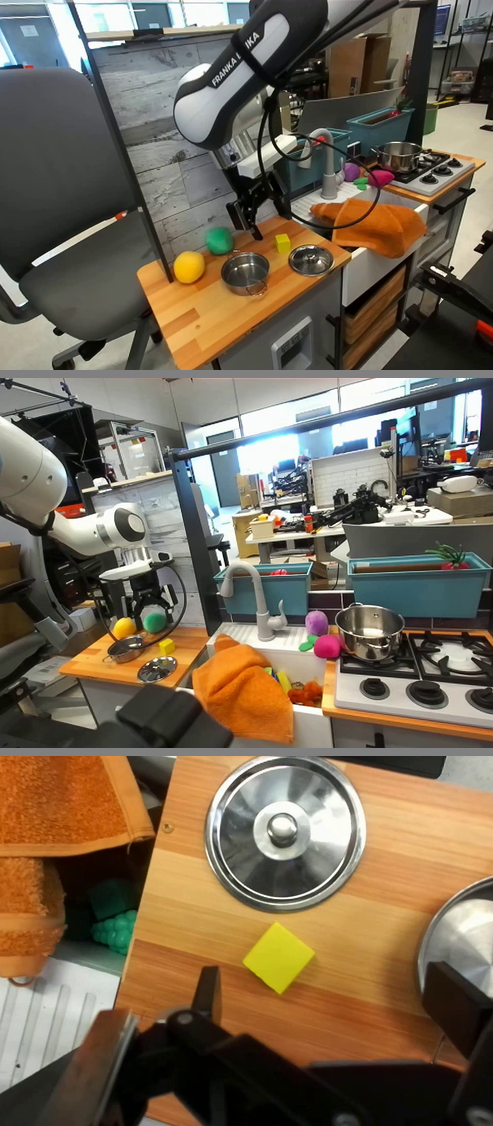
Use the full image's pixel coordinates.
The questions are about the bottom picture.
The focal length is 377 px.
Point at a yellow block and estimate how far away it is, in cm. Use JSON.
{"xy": [278, 957], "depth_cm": 23.6}
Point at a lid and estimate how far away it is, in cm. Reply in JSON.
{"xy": [285, 836], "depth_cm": 25.0}
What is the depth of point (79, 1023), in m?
0.262
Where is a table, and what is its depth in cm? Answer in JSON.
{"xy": [372, 926], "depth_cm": 25.4}
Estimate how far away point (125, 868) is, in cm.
32.4
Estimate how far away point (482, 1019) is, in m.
0.123
